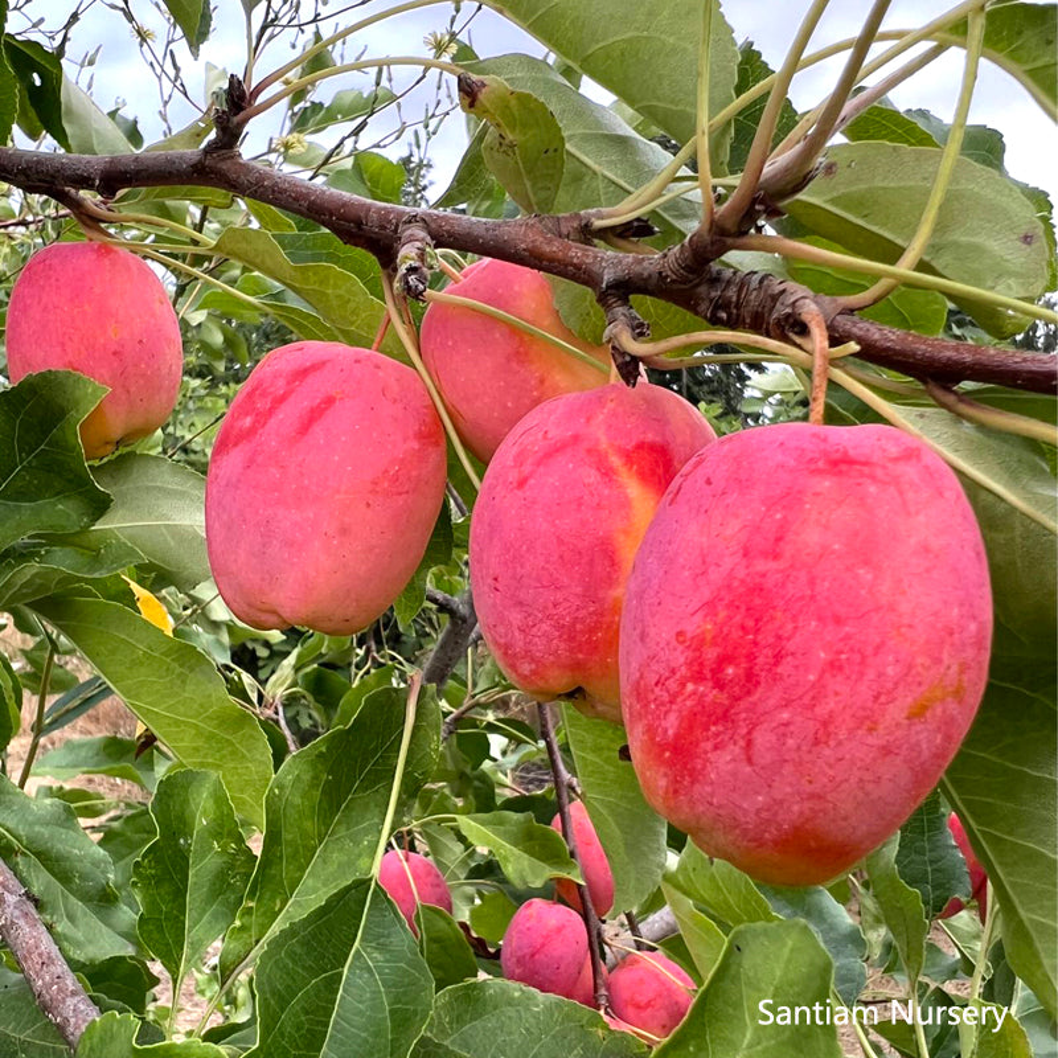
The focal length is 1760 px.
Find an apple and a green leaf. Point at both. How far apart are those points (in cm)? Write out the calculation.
Apple: pixel (803, 646), depth: about 19.8 cm
Green leaf: pixel (329, 815), depth: about 26.3 cm
Difference in the image plane: about 6.7 cm
Depth difference = 26.3 - 19.8 = 6.5 cm
Total distance = sqrt(difference in the image plane^2 + depth difference^2) = sqrt(6.7^2 + 6.5^2) = 9.3 cm
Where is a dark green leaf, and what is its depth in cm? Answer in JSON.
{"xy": [171, 693], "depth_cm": 30.5}
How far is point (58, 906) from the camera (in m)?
0.296
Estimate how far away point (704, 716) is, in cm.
20.2
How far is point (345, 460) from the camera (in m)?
0.253
